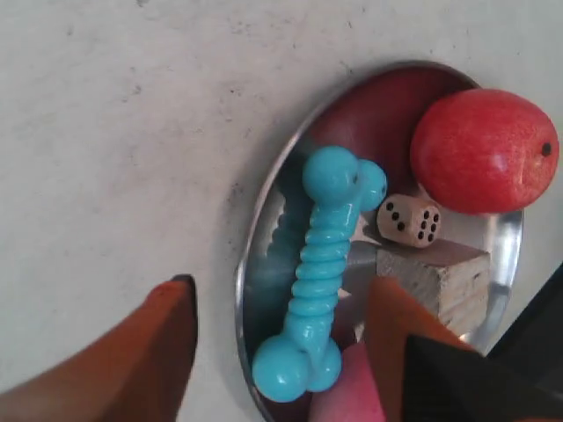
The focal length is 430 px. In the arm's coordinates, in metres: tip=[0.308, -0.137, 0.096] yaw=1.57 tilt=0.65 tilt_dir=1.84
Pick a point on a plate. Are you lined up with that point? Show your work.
Plate: at (370, 118)
Spot straight below the gripper: (157, 227)
Error right in the picture ≈ 0.131 m
Error up in the picture ≈ 0.047 m
Picture right, in the arm's axes = (cos(yaw), sin(yaw)) = (cos(1.57), sin(1.57)) = (0.001, 1.000)
Picture up, in the arm's axes = (-sin(yaw), cos(yaw)) = (-1.000, 0.001)
Move = error right × picture right + error up × picture up = 0.131 × (0.001, 1.000) + 0.047 × (-1.000, 0.001) = (-0.047, 0.131) m
Goal = tip + move = (0.308, -0.137) + (-0.047, 0.131) = (0.261, -0.006) m
Length of the move = √((-0.047)² + 0.131²) = 0.139 m
Lined up (within 0.02 m)? 0.139 ≥ 0.02, so no
